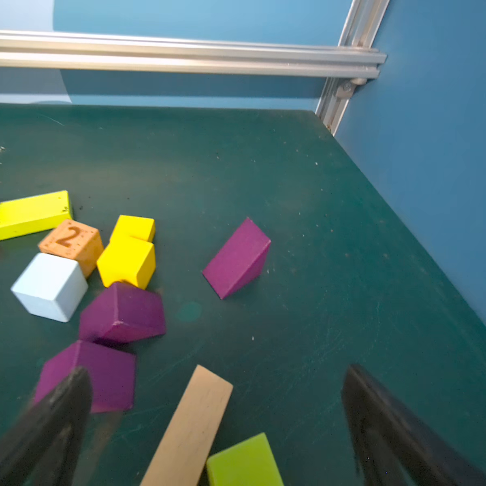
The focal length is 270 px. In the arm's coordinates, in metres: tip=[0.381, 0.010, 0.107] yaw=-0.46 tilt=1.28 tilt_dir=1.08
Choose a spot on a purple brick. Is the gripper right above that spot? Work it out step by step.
Purple brick: pixel (236, 265)
Going straight down, the gripper lands at: (198, 440)
Error right in the image ≈ 0.025 m
Error up in the image ≈ 0.106 m
Image right, in the arm's axes = (cos(yaw), sin(yaw)) = (cos(-0.46), sin(-0.46)) = (0.896, -0.444)
Image up, in the arm's axes = (-sin(yaw), cos(yaw)) = (0.444, 0.896)
Move = error right × image right + error up × image up = 0.025 × (0.896, -0.444) + 0.106 × (0.444, 0.896) = (0.069, 0.084) m
New position = tip + move = (0.381, 0.010) + (0.069, 0.084) = (0.450, 0.094) m
Distance to move = √(0.069² + 0.084²) = 0.109 m
Lined up (within 0.02 m)? 0.109 ≥ 0.02, so no
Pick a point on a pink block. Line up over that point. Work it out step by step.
Pink block: pixel (109, 365)
Going straight down, the gripper lands at: (198, 440)
Error right in the image ≈ -0.055 m
Error up in the image ≈ 0.033 m
Image right, in the arm's axes = (cos(yaw), sin(yaw)) = (cos(-0.46), sin(-0.46)) = (0.896, -0.444)
Image up, in the arm's axes = (-sin(yaw), cos(yaw)) = (0.444, 0.896)
Move = error right × image right + error up × image up = -0.055 × (0.896, -0.444) + 0.033 × (0.444, 0.896) = (-0.035, 0.054) m
New position = tip + move = (0.381, 0.010) + (-0.035, 0.054) = (0.346, 0.064) m
Distance to move = √((-0.035)² + 0.054²) = 0.064 m
Lined up already (within 0.02 m)? 0.064 ≥ 0.02, so no
